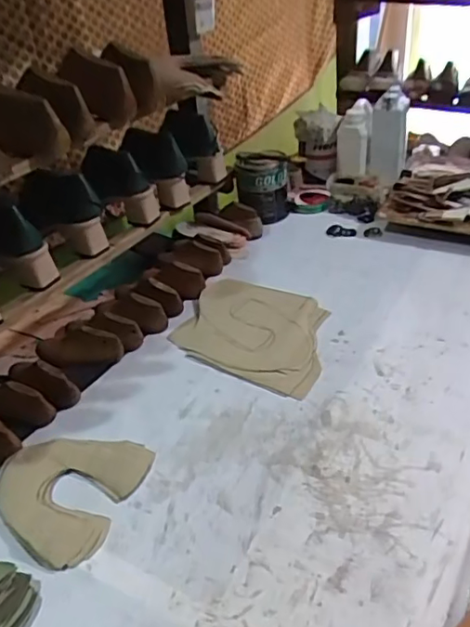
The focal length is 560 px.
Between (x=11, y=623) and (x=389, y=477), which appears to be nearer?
(x=11, y=623)

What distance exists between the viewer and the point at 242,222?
1167mm

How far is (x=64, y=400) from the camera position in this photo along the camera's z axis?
2.730ft

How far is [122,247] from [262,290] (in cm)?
25.8

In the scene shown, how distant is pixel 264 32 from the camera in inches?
69.68

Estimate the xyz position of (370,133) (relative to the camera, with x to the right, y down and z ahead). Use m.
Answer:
(0.320, -0.425, 1.319)

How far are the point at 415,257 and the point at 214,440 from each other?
553 millimetres

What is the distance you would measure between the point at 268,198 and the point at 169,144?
0.257 meters

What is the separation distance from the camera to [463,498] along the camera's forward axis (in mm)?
631

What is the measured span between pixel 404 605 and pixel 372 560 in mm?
54

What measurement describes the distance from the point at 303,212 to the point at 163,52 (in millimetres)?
551

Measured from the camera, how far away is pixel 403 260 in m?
1.046

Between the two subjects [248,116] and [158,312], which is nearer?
[158,312]

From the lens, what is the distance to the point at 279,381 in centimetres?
82.4

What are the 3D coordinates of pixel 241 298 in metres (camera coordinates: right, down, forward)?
(0.011, -0.026, 0.992)

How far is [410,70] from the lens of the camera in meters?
1.555

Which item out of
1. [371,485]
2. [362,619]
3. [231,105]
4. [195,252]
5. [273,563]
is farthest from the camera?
[231,105]

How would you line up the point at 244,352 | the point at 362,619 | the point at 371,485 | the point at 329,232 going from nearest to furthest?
the point at 362,619 → the point at 371,485 → the point at 244,352 → the point at 329,232

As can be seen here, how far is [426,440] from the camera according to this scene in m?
0.710

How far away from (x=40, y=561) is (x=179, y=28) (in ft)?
3.249

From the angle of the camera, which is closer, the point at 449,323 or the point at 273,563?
the point at 273,563

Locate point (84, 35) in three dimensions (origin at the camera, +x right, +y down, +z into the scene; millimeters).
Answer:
(-323, -601, 1251)

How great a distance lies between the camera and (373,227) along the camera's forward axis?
45.20 inches
